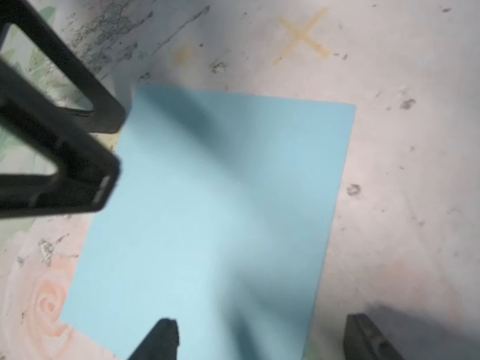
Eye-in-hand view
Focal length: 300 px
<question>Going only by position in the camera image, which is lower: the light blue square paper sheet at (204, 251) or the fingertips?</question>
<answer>In the camera image, the fingertips appear lower than the light blue square paper sheet at (204, 251).</answer>
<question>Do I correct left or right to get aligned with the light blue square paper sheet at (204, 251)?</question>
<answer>It's left for the light blue square paper sheet at (204, 251).</answer>
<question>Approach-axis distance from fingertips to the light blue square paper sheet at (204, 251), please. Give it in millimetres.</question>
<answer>Looks like 34 millimetres.</answer>
